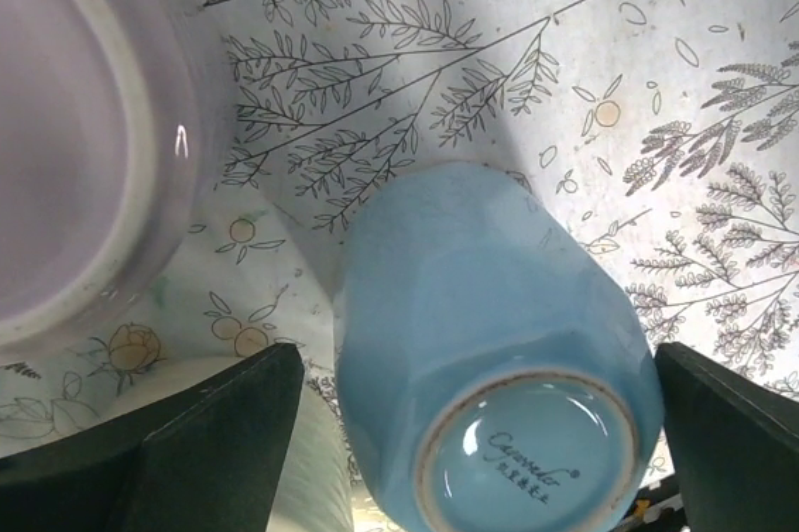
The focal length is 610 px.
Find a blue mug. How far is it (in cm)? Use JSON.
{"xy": [501, 393], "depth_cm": 11.3}
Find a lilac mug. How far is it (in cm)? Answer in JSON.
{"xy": [61, 102], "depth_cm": 10.8}
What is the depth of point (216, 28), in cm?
18.2
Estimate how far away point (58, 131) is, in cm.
10.9
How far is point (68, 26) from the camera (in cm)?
10.4
